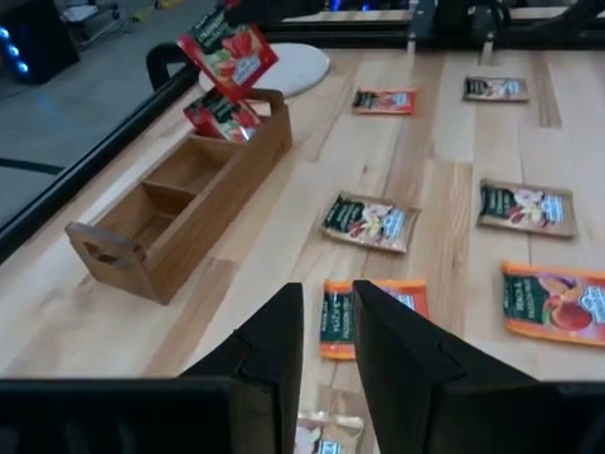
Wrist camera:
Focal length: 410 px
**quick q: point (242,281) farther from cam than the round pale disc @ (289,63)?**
No.

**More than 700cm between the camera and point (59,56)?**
No.

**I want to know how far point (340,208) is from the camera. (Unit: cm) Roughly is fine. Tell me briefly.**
The range from the camera to point (340,208) is 37cm.

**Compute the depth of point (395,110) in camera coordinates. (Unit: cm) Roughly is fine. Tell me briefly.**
The z-distance from the camera to point (395,110) is 50cm.

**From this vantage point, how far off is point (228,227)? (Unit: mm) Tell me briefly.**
In camera coordinates, point (228,227) has a depth of 376mm.

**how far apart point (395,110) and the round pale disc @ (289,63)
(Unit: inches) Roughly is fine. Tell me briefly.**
The distance separating point (395,110) and the round pale disc @ (289,63) is roughly 8in.

